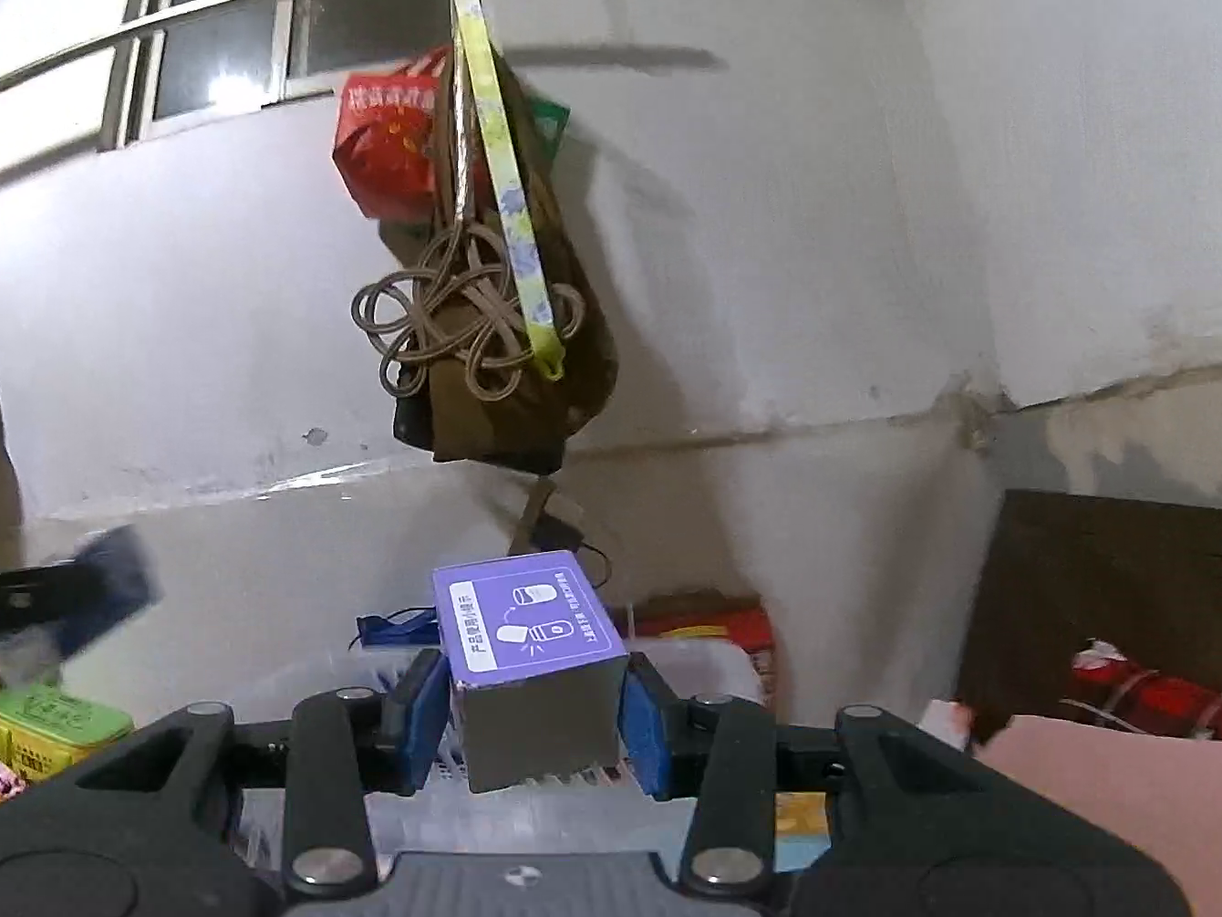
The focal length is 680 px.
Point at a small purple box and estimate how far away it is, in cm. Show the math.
Position in the image: (538, 655)
Edges: (455, 681), (625, 650)
Span in the image = sqrt((625 - 455)^2 + (681 - 650)^2) = 173 px
Real span ≈ 3.2 cm
Distance from the camera = focal length * real span / span in the image = 680 * 3.2 / 173 = 12.6 cm
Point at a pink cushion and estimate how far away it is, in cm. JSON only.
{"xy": [1080, 763], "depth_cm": 52.7}
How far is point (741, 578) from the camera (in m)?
1.04
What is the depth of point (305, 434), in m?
1.01
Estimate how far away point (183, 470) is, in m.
1.01
